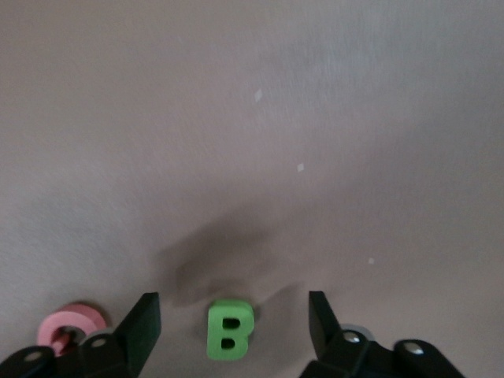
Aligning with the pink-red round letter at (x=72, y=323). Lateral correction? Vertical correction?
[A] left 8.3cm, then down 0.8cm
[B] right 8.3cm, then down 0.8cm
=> A
